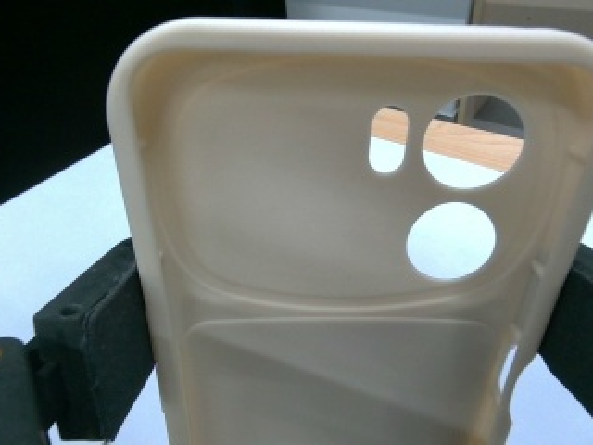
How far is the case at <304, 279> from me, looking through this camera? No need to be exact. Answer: Around 82 mm.
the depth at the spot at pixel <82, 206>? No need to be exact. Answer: 400 mm from the camera.
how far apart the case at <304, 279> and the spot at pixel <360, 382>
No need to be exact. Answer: Looks like 29 mm.
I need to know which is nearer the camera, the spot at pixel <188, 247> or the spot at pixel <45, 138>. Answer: The spot at pixel <188, 247> is closest.
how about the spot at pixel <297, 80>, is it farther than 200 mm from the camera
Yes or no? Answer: No.
